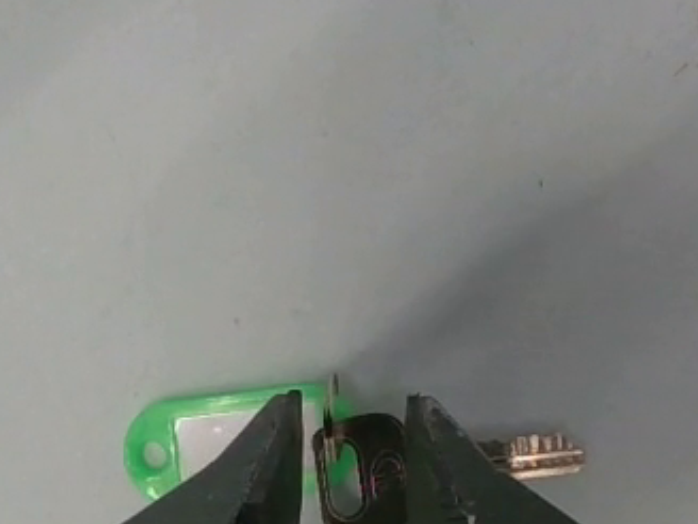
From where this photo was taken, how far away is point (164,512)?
92 mm from the camera.
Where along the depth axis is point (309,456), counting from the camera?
Somewhere near 166 mm.
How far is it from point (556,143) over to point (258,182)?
That's roughly 60 mm.
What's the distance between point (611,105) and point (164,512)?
118 mm
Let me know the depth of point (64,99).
I'd estimate 180 mm.
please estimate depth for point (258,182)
That's 173 mm.
